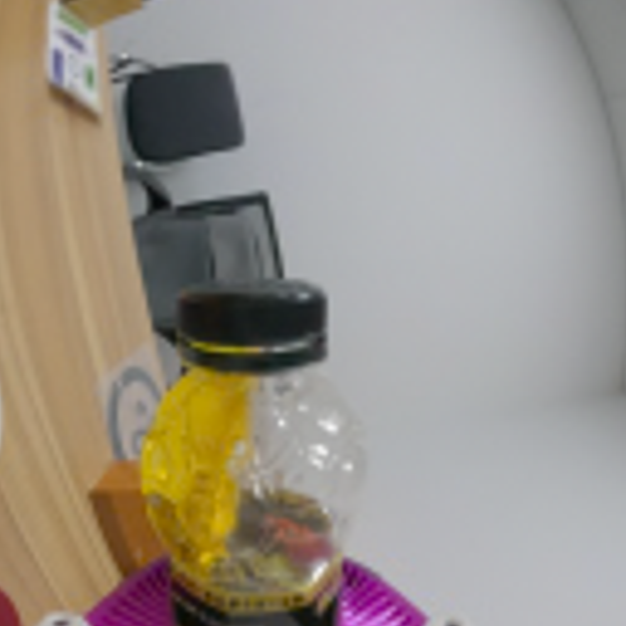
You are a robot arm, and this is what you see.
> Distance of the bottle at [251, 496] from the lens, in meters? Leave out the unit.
0.081
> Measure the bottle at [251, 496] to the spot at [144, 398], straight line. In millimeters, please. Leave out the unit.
523
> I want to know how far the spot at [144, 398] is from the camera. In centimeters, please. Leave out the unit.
54.9
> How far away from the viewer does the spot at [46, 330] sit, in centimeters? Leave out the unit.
35.2
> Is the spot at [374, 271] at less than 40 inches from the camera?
Nope.
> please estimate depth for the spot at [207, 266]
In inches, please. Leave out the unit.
45.6
